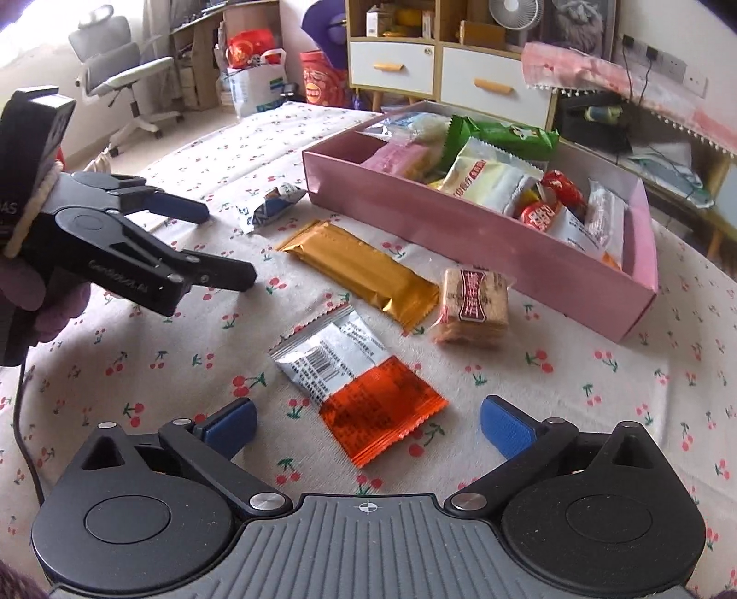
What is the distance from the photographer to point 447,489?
0.412 ft

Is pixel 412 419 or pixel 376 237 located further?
pixel 376 237

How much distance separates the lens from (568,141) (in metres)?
0.766

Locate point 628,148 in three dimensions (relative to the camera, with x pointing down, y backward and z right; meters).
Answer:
(-0.467, -0.661, 0.716)

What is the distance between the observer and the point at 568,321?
0.182 m

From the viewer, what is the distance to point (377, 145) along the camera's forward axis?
29.0 cm

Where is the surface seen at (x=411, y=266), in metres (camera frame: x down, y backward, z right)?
(-0.032, -0.212, 0.026)

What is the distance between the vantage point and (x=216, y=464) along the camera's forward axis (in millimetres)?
68

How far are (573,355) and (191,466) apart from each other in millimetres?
184

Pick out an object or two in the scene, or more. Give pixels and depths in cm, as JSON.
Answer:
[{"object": "silver-and-orange foil packet", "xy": [359, 383], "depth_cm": 14.7}, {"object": "pink cardboard box", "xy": [479, 240], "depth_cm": 19.2}, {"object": "cherry-print tablecloth", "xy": [622, 378], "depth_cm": 15.4}]

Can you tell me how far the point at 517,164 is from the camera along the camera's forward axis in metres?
0.220

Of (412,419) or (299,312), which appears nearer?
(412,419)

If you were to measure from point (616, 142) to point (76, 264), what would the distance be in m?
1.073

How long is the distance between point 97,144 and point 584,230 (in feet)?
8.859

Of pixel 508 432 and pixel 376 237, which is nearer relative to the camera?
pixel 508 432

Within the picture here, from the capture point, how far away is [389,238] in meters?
0.229

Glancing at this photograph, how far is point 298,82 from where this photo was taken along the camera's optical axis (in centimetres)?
140.7

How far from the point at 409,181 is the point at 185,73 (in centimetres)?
262.0
